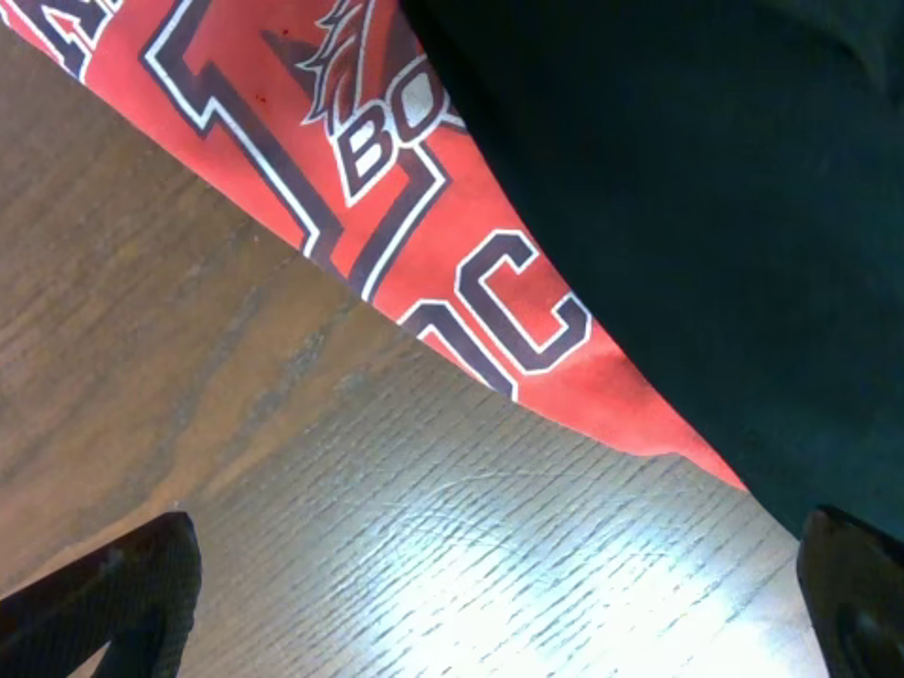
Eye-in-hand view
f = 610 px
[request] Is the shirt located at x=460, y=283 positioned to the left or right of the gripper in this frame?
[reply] left
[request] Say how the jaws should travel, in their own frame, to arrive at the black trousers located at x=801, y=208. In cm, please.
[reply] right: 10.1, up: 2.6, forward: 12.9
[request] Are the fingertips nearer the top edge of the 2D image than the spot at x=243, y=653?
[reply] yes
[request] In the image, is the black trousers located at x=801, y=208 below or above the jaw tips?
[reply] above
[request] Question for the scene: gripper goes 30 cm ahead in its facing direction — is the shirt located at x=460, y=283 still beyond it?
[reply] no
